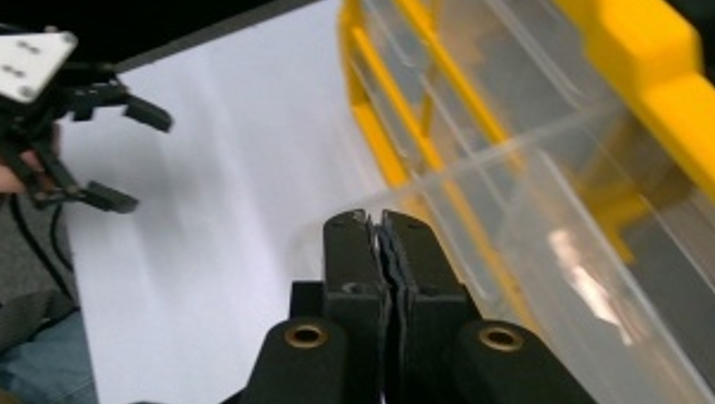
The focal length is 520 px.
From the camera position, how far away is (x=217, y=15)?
50.80 inches

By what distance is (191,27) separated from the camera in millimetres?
1285

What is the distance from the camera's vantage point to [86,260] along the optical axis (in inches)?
18.43

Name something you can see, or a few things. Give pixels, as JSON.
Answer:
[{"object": "clear drawer", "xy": [530, 250]}]

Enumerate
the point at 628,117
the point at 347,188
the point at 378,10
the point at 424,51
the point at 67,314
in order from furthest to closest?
the point at 67,314, the point at 347,188, the point at 378,10, the point at 424,51, the point at 628,117

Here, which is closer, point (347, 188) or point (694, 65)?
point (694, 65)

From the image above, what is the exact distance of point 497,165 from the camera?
15.8cm

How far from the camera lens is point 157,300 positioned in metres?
0.45

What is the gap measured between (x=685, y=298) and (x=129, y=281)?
1.370 feet

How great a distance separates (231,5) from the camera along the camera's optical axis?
50.47 inches

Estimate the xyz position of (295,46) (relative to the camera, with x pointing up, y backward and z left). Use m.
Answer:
(0.177, -0.587, 0.071)

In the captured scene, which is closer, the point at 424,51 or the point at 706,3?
the point at 706,3

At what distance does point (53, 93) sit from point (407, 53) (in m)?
0.27

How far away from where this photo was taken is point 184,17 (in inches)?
49.42

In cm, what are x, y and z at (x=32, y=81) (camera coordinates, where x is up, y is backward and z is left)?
(7.9, -32.6, 21.5)

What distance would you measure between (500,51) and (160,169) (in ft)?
1.28

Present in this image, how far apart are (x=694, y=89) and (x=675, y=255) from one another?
100 millimetres

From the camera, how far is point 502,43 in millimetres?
221
